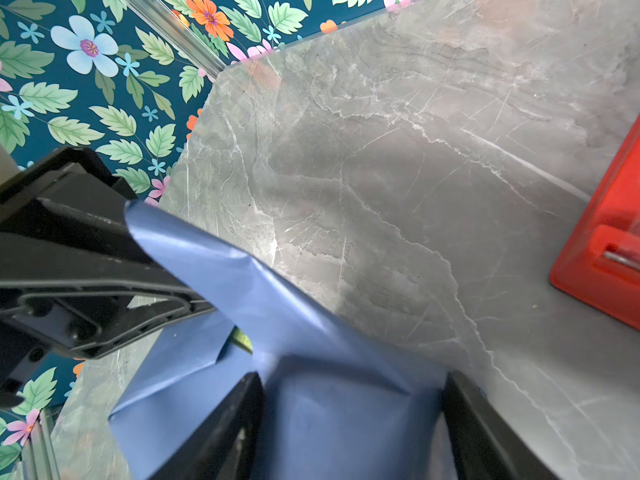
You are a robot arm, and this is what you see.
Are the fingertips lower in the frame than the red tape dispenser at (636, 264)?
Yes.
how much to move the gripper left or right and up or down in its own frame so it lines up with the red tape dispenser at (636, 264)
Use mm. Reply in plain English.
The sideways and vertical offset from the gripper's axis to the red tape dispenser at (636, 264) is 111 mm to the right and 31 mm up.
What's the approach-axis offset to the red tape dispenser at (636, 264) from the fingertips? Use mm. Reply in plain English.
Along where the gripper points, the separation between its tips and the red tape dispenser at (636, 264) is 24 mm.
